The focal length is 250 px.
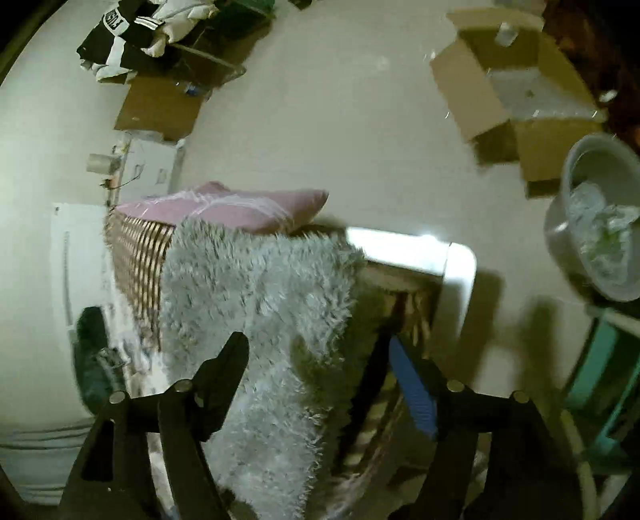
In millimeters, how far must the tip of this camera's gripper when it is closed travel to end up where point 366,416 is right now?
76

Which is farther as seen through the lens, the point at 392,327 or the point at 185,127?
the point at 185,127

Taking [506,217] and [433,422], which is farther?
[506,217]

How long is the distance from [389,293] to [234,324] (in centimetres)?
10.6

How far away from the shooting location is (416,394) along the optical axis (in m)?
0.078

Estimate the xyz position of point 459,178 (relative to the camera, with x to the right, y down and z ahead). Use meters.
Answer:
(0.301, -0.202, 0.449)

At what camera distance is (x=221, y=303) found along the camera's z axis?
172 mm

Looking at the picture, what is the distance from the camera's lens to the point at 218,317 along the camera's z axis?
0.174m

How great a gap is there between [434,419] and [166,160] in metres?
1.644

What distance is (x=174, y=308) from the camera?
185 millimetres

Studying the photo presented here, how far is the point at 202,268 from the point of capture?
0.174 m

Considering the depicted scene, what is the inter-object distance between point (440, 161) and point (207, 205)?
48.2 cm

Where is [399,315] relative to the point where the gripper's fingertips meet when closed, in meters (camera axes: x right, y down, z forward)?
(0.047, -0.011, 0.015)

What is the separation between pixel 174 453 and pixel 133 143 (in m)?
1.595

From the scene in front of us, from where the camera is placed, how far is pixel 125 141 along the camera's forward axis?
936 mm

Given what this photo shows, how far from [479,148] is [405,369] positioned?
21.48 inches

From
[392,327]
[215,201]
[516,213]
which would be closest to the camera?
[392,327]

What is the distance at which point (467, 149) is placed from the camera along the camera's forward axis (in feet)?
1.417

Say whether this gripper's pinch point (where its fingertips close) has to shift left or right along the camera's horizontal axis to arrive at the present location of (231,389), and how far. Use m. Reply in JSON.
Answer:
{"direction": "left", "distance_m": 0.036}

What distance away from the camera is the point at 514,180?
0.373 metres

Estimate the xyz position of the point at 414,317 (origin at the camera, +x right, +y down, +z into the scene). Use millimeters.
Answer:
(64, 30, 158)

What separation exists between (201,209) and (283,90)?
821 millimetres

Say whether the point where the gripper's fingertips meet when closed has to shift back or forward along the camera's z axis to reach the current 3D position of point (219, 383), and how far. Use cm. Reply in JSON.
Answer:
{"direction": "back", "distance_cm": 5.2}

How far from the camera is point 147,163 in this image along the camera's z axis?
1.092m

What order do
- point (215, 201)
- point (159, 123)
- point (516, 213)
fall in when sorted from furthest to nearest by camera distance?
point (159, 123) → point (516, 213) → point (215, 201)

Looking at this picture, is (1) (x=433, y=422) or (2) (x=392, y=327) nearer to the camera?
(1) (x=433, y=422)

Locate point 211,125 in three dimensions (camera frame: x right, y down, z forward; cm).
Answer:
(-58.0, -78.3, 107.5)
